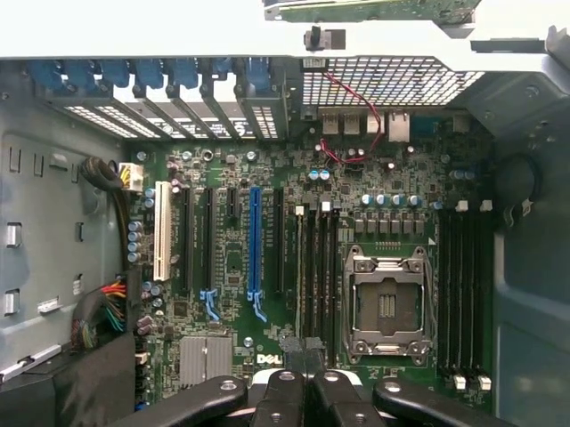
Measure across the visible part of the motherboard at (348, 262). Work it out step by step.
True size ≈ 31.6 cm
Edges: (139, 262), (490, 262)
Size in the image = 490 − 139 = 351 px
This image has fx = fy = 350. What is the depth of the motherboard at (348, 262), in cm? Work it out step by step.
Distance from the camera = focal length × true size ÷ size in the image = 350 × 31.6 ÷ 351 = 31.5 cm
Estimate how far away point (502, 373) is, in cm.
29.3
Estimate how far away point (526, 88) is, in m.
0.201
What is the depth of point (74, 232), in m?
0.257
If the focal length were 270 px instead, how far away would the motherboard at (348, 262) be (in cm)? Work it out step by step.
Distance from the camera = focal length × true size ÷ size in the image = 270 × 31.6 ÷ 351 = 24.3 cm
